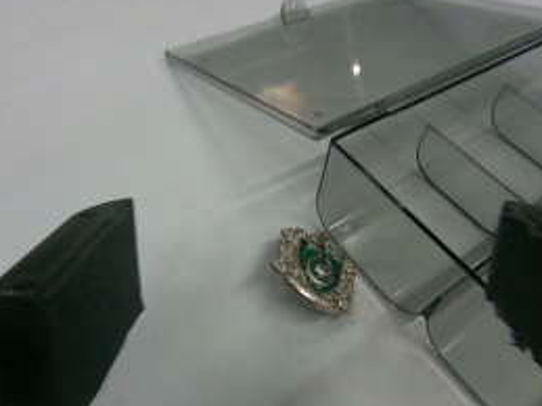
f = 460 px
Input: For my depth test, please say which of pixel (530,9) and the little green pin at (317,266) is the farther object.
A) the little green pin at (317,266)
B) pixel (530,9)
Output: B)
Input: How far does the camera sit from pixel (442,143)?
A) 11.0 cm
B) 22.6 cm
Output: B)
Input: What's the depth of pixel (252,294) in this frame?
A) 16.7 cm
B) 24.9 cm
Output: A)
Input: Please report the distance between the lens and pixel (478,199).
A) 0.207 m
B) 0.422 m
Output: A)
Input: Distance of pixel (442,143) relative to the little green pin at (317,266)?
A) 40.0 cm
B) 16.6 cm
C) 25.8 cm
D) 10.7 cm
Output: D)
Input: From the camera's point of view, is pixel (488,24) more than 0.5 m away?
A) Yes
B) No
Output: B)
